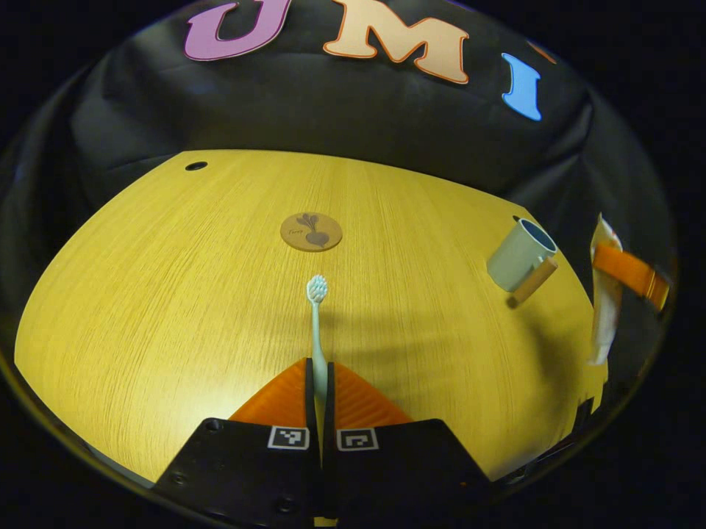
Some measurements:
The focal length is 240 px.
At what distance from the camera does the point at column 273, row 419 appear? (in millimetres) 72 mm.
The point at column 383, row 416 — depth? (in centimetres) 8.2 cm.
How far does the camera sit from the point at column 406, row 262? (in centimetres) 30.8 cm.
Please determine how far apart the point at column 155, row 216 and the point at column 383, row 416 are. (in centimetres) 41.7 cm.
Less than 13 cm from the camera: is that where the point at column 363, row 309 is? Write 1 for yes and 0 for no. 0
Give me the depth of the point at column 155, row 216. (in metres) 0.274 m.
